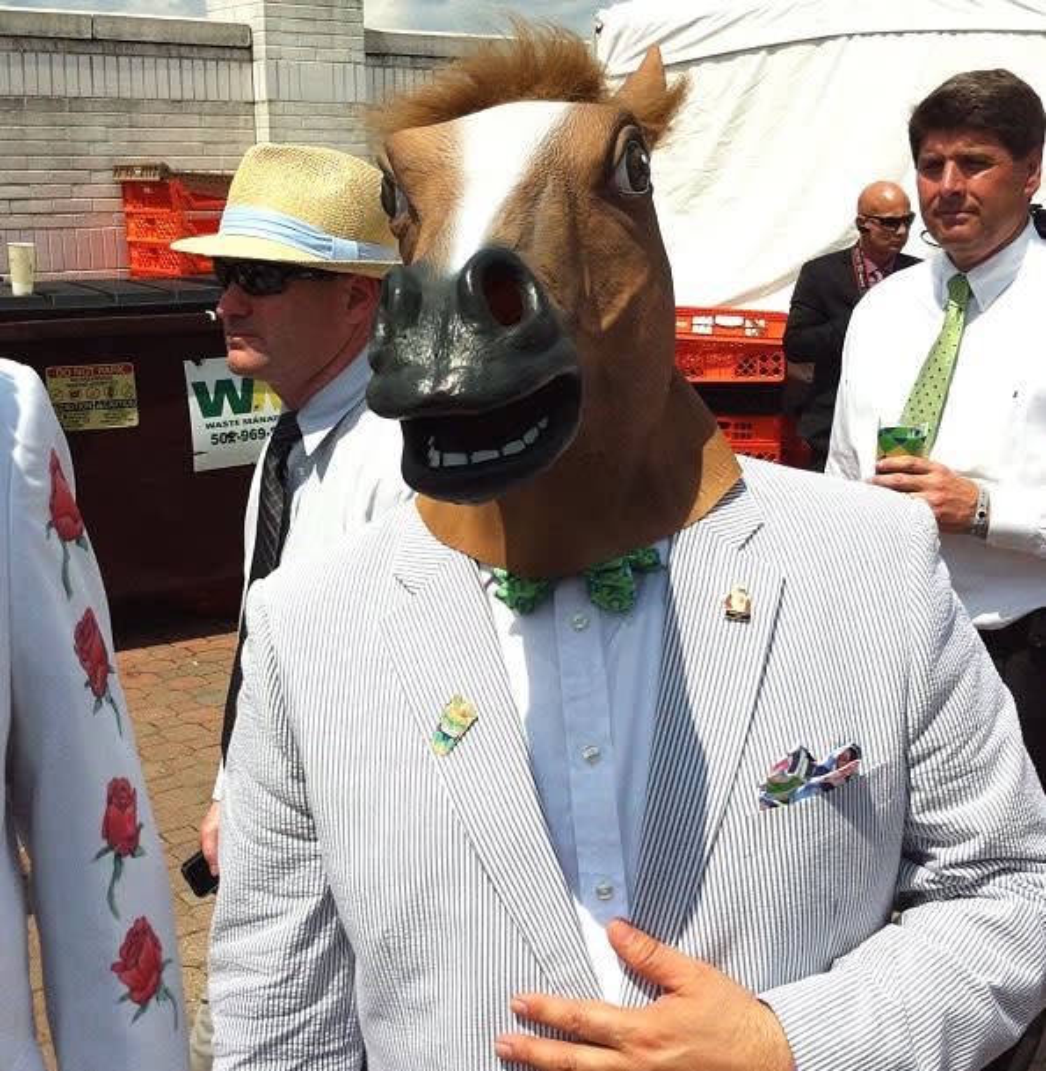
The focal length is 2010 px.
Straight-line distance, the green striped tie at [939, 364] to the gray patterned tie at [264, 542]: 0.83 m.
The nearer to the camera, of the horse head mask at [537, 313] and the gray patterned tie at [264, 542], is the horse head mask.
At its longest, the green patterned bow tie at [596, 577] measures roughly 0.12 m.
The horse head mask at [537, 313] lies at a distance from the green patterned bow tie at [596, 577] of about 0.23 m.
A ruler laid along the horse head mask at [537, 313] would read about 0.39 m.
